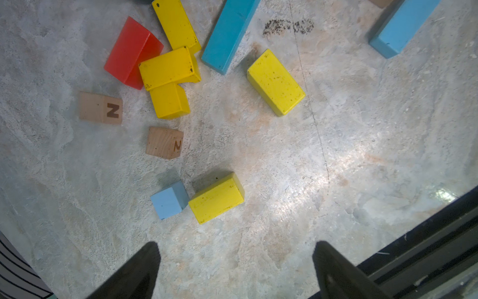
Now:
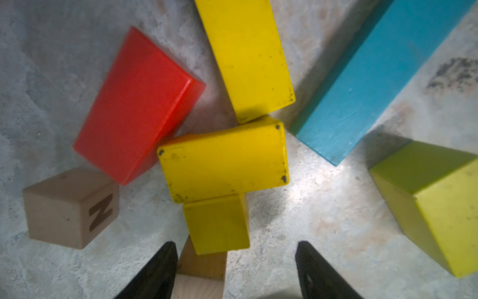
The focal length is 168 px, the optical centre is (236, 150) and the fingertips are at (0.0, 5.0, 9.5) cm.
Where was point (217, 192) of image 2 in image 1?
[163, 81]
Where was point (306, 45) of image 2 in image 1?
[205, 23]
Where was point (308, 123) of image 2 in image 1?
[204, 52]
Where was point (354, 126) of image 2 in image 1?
[225, 51]
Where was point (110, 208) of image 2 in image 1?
[117, 113]
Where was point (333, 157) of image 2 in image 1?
[219, 66]
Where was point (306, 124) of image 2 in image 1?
[204, 53]
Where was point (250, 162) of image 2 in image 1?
[176, 64]
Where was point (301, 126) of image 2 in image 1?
[202, 54]
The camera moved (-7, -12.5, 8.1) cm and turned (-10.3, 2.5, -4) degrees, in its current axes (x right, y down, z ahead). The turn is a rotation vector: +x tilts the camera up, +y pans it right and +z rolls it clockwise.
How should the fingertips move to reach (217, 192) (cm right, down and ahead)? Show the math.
Match in image 1: (163, 81)
Lens distortion: small, but non-square pixels can throw off triangulation
Depth by eye ≈ 8.1 cm
Right of the camera = (x - centre x) · depth / focal length = (217 - 236) · 8.1 / 168 = -0.9 cm
Down from the camera = (y - centre y) · depth / focal length = (192 - 150) · 8.1 / 168 = 2.0 cm
Offset = (right, down, depth) - fingertips = (-0.9, 2.0, 8.1) - (0.0, 5.0, 9.5) = (-0.9, -3.0, -1.4) cm
Between the fingers? no
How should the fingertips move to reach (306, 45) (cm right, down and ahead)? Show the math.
Match in image 1: (205, 23)
Lens distortion: small
With the camera's turn undone = (205, 23) rotated by (10.3, -2.5, 4) degrees = (203, -37)
Parallax in x = 203 - 306 = -103 px
Pixels from centre = 203 - 236 = -33 px
Depth = (focal length · move right - pixels from centre · move ahead) / parallax = (168 · (-7) - (-33) · 8.1) / (-103) = (-1176 - (-267.3)) / (-103) = -908.7 / (-103) = 8.8 cm
Right of the camera ≈ 3.7 cm
Down from the camera ≈ -5.2 cm
Offset = (right, down, depth) - fingertips = (3.7, -5.2, 8.8) - (0.0, 5.0, 9.5) = (3.7, -10.2, -0.7) cm
Between the fingers? no
